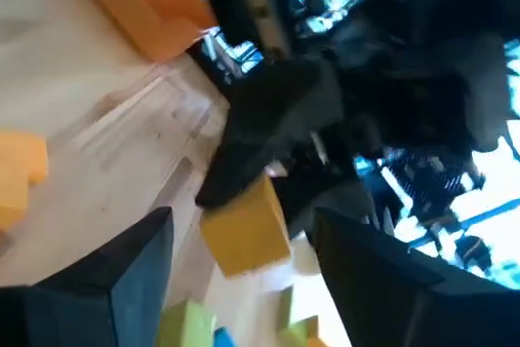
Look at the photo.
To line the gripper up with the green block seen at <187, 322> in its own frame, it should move 3.0cm to the left and 12.3cm down.
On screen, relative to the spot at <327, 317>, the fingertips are higher.
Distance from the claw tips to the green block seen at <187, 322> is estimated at 14.7cm.
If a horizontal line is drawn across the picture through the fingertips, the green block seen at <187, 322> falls below it.
